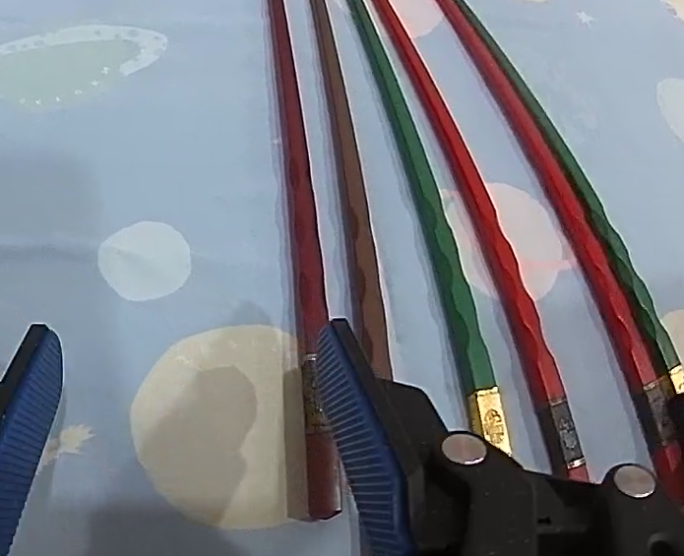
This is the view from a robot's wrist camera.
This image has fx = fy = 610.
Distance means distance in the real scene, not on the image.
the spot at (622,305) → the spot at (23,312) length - 175 millimeters.
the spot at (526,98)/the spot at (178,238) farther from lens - The spot at (526,98).
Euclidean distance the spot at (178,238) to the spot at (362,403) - 82 millimeters.
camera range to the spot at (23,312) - 139 millimeters.
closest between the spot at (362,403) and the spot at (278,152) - The spot at (362,403).
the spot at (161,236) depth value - 157 millimeters.
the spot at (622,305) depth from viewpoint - 179 millimeters.
